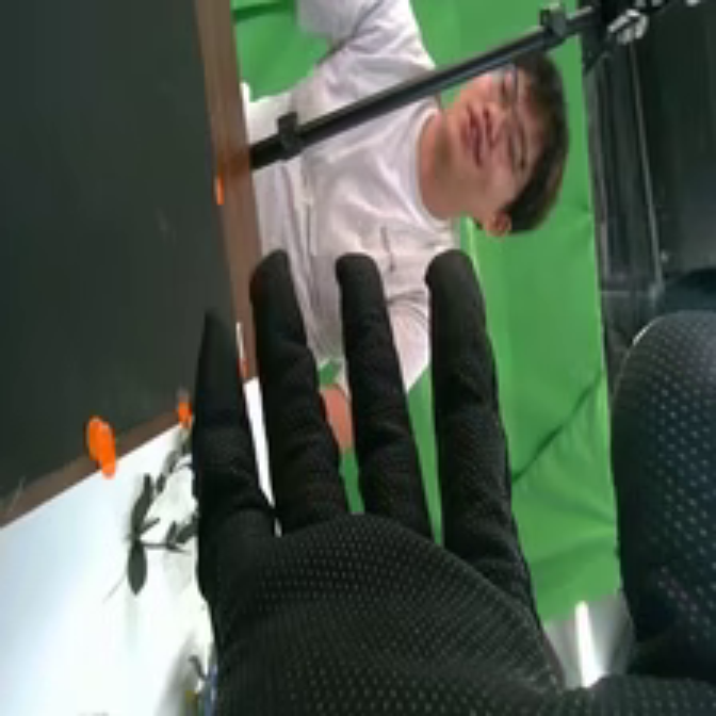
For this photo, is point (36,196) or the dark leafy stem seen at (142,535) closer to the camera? point (36,196)
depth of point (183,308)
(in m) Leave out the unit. 0.303
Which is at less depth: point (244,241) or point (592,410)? point (244,241)
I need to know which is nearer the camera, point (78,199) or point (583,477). point (78,199)
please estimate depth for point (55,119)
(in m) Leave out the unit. 0.195
